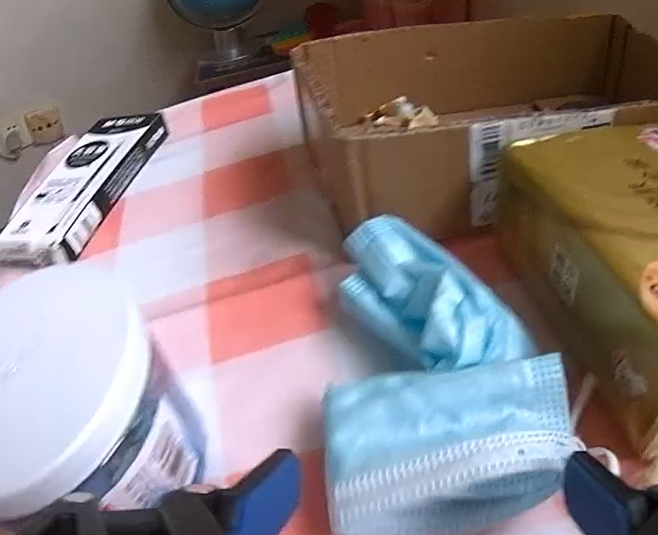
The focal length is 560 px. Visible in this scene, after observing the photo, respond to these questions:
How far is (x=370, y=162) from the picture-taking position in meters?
0.234

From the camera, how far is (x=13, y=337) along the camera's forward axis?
0.176 m

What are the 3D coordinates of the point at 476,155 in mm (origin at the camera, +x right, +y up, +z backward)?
(64, 51, -240)

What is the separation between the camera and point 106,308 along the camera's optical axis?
17.8 cm

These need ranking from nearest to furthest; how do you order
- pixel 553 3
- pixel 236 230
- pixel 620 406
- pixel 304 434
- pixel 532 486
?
pixel 532 486
pixel 620 406
pixel 304 434
pixel 236 230
pixel 553 3

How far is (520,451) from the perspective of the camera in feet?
0.492

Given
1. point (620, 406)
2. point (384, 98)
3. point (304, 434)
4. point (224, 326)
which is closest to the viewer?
point (620, 406)

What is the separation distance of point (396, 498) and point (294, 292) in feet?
0.431

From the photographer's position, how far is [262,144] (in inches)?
14.94

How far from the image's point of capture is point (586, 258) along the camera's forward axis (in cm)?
18.1

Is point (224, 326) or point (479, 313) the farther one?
point (224, 326)

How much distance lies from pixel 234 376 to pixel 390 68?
0.218m

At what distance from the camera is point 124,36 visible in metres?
1.109

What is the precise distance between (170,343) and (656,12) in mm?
500

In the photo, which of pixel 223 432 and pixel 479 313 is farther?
pixel 223 432

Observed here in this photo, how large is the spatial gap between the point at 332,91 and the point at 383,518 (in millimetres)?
268

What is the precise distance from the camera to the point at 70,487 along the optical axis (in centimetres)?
14.1

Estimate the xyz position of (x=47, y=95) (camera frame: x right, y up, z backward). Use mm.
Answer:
(-662, 403, -1139)

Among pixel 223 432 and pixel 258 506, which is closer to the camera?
pixel 258 506

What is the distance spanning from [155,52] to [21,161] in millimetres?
424

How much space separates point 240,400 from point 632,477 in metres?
0.156

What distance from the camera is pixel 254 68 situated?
3.293 ft

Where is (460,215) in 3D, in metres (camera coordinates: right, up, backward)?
(0.062, 0.026, -0.262)
